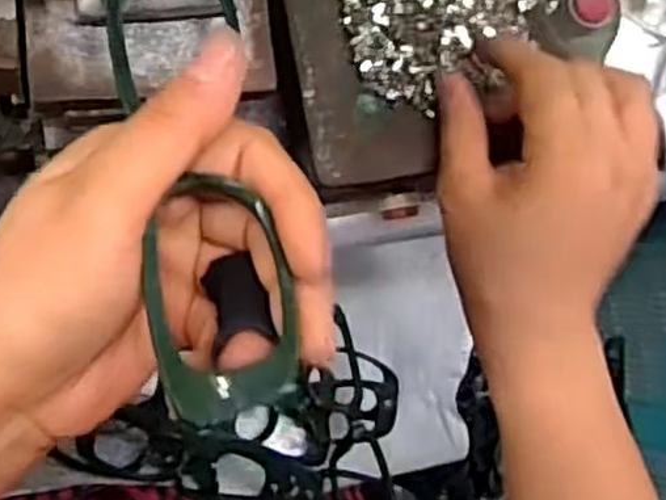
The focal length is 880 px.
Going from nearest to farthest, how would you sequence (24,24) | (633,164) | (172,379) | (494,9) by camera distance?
(172,379), (24,24), (633,164), (494,9)

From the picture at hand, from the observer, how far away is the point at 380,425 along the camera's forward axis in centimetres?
62.8

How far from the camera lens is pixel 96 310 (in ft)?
0.755

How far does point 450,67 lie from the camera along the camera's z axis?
0.435 metres

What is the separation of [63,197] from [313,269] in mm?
69

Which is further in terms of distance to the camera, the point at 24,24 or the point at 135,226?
the point at 24,24

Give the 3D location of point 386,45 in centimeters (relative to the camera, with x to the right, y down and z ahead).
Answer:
(2.6, -10.2, 44.0)

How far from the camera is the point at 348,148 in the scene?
0.418 m

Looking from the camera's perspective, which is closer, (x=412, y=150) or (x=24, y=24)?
(x=24, y=24)

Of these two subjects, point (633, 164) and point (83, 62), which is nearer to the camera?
point (83, 62)

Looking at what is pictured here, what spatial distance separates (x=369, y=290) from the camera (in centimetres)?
70.8

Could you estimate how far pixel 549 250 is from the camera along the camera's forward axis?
1.271 ft

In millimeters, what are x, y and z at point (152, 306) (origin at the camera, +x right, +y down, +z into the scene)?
(-49, 15, 235)

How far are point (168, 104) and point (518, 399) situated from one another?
0.249m

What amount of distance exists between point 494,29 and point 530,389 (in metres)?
0.172

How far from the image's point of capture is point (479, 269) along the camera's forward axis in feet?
1.344

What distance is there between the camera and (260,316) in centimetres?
24.6

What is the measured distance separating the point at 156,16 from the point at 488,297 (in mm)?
210

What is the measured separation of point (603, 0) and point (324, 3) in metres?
0.140

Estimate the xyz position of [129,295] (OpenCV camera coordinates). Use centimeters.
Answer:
(-5.5, 1.2, 23.6)

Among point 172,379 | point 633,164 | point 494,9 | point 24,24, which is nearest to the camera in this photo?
point 172,379

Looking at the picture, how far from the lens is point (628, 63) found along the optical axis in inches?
23.84

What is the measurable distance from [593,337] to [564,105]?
0.346ft
